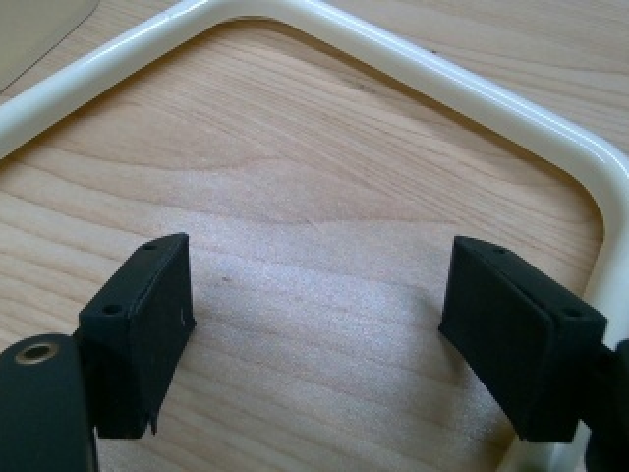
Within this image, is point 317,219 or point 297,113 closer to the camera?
point 317,219

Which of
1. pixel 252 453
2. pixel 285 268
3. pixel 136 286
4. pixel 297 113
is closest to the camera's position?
pixel 136 286

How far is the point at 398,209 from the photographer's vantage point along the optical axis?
125 mm

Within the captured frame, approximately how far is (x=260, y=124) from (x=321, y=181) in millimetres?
30

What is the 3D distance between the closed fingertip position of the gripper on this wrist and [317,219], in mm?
16

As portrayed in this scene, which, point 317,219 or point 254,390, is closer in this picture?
point 254,390

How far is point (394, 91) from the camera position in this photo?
150mm

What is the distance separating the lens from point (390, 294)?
0.111 meters

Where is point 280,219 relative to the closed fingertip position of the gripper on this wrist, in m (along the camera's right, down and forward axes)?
(-0.010, -0.013, 0.008)

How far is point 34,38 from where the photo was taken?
143 millimetres

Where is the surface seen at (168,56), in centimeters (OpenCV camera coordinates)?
(-5.4, -6.6, 15.3)

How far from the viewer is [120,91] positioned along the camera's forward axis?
14.2 cm

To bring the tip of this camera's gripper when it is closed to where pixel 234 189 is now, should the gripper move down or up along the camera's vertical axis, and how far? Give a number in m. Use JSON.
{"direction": "up", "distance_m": 0.022}

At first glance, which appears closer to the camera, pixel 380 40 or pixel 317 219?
pixel 317 219

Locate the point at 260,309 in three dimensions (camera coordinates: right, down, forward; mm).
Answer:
(-14, 18, 106)

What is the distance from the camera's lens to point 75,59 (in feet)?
0.490

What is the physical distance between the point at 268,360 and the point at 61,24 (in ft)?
0.479

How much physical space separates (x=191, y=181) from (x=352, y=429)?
80 millimetres

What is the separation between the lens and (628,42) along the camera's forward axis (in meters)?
0.173

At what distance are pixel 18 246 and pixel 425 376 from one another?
111mm

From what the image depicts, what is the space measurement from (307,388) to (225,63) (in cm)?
11.5

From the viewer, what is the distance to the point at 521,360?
0.072 m

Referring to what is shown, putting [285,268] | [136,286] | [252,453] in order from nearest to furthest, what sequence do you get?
[136,286]
[252,453]
[285,268]

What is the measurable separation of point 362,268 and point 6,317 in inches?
3.59

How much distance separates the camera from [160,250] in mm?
82

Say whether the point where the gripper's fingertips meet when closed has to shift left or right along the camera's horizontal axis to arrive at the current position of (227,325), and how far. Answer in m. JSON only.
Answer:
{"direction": "left", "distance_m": 0.022}

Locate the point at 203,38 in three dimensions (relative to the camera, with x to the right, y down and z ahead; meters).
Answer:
(-0.042, -0.075, 0.159)
